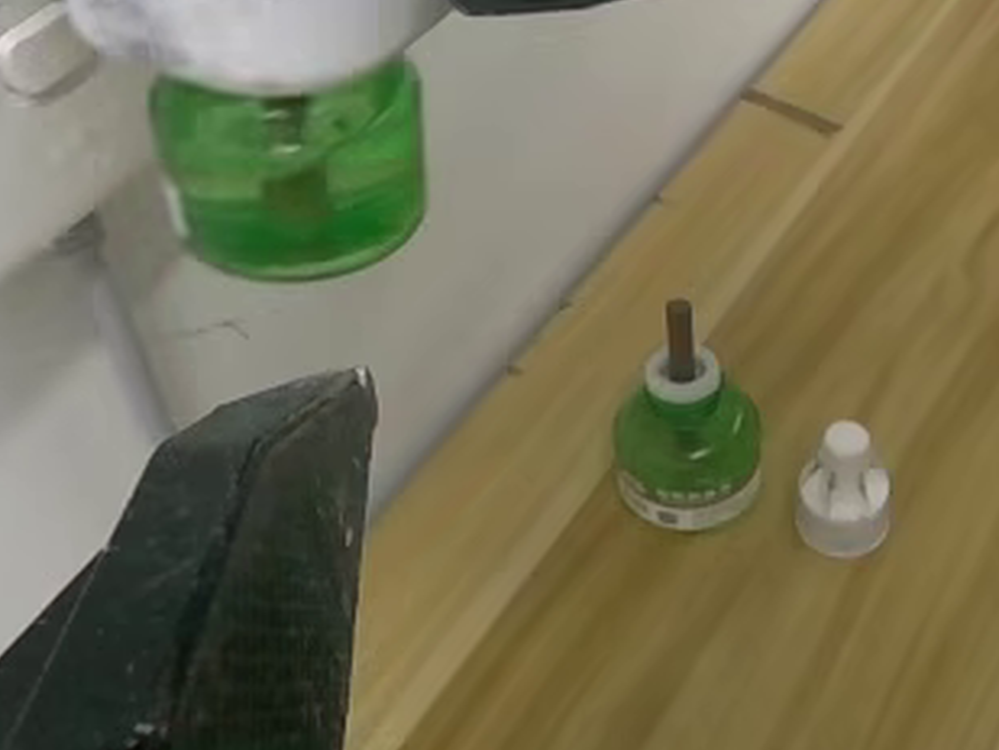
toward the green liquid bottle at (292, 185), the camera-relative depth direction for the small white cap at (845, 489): closer
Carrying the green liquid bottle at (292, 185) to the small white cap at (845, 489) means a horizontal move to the right in the frame.
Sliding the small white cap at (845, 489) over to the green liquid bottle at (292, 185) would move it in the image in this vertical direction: up.
